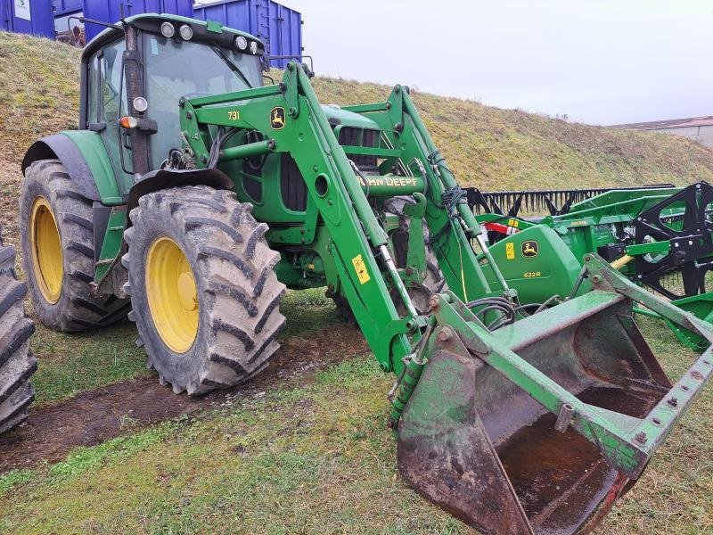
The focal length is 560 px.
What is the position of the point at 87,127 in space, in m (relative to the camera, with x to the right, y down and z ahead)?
(-2.49, -1.29, 5.16)

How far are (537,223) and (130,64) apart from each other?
4419mm

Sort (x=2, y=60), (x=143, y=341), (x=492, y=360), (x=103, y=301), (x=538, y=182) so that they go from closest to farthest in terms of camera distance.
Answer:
(x=492, y=360)
(x=143, y=341)
(x=103, y=301)
(x=2, y=60)
(x=538, y=182)

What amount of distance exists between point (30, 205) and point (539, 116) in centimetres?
2397

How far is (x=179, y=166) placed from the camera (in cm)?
424

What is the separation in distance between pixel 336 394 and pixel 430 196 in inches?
62.6

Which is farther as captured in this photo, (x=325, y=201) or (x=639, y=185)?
(x=639, y=185)

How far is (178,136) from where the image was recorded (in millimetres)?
4586

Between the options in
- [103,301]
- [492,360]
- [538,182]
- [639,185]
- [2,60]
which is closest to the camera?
[492,360]

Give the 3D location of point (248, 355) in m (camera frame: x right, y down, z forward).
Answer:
(-0.64, 0.52, 3.29)

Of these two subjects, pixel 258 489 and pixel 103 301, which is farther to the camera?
pixel 103 301

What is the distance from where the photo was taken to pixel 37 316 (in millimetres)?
5426

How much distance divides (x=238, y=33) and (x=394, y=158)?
1.81 metres

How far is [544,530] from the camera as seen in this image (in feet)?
7.23

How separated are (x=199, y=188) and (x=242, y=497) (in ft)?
6.58

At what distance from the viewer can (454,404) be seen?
2355 mm

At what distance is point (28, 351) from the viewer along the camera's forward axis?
10.3 ft

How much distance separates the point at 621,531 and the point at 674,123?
43460 millimetres

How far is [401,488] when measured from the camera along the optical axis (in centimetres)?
254

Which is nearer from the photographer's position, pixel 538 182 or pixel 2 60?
pixel 2 60

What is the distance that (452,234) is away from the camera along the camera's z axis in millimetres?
3959

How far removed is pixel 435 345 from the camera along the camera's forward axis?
2457 millimetres

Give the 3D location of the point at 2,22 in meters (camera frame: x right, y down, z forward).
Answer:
(-8.65, -5.97, 13.60)
